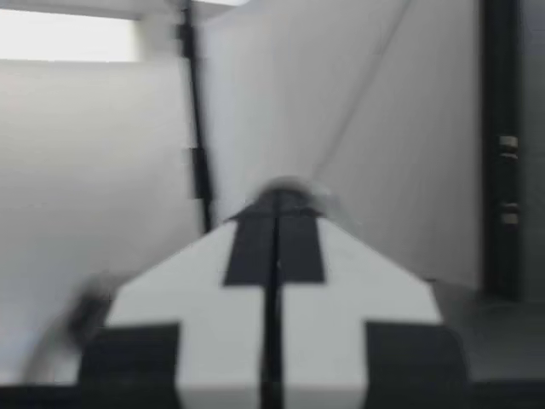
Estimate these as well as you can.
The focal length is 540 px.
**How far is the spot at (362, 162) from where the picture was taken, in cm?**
53.5 cm or so.

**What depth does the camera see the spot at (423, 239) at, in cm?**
Close to 47.4 cm.

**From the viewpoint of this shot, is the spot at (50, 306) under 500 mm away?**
No.

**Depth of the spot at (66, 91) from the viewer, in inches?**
The spot at (66, 91) sits about 35.6 in away.

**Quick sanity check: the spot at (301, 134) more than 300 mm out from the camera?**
Yes.

